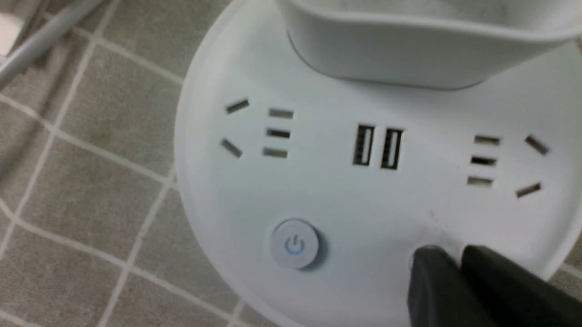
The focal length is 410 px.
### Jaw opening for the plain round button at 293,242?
1.6 centimeters, roughly.

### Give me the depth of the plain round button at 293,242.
Around 13.5 centimeters.

